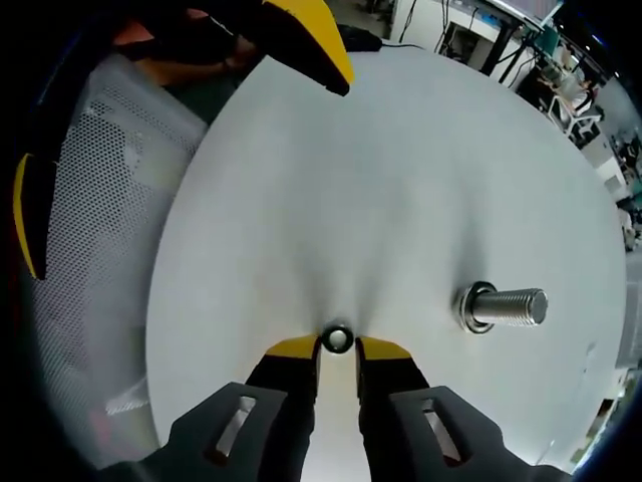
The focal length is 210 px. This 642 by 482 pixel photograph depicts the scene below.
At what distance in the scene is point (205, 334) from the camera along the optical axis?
122 millimetres

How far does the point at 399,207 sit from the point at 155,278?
0.657 feet

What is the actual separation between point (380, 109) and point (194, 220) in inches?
7.38

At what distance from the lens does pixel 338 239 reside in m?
0.136

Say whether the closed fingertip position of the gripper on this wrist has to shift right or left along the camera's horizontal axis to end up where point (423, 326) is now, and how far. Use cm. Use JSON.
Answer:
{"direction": "right", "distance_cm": 5.8}

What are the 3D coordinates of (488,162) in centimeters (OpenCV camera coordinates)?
(15.4, -8.0, 15.2)

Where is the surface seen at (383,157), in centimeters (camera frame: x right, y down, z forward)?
(4.2, -6.8, 15.1)

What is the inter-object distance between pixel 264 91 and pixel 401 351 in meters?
0.250

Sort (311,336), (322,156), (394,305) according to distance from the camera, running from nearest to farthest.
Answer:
1. (311,336)
2. (394,305)
3. (322,156)

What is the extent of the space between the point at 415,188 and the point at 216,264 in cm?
15.4

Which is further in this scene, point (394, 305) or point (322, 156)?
point (322, 156)

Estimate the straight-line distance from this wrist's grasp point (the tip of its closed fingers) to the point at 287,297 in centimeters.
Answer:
4.2

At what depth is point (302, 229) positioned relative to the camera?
0.138 metres

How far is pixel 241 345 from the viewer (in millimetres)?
121

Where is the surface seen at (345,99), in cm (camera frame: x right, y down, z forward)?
(1.6, -13.7, 16.8)

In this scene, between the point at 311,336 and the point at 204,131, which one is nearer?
the point at 311,336

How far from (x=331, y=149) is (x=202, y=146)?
124mm

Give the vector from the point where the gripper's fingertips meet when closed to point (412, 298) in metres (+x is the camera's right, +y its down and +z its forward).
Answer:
(0.050, -0.027, 0.001)

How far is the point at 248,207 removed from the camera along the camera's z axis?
0.470 ft

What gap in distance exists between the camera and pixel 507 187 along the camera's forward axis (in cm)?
14.6

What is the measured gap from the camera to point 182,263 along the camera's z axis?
0.135 m

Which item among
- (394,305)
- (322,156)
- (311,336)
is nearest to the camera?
(311,336)

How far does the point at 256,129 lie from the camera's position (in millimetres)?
162

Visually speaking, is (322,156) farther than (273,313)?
Yes

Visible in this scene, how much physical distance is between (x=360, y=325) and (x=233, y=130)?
19.4 centimetres

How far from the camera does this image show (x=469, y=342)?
0.384 ft

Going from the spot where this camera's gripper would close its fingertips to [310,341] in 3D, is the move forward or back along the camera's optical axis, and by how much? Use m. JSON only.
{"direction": "back", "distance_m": 0.028}
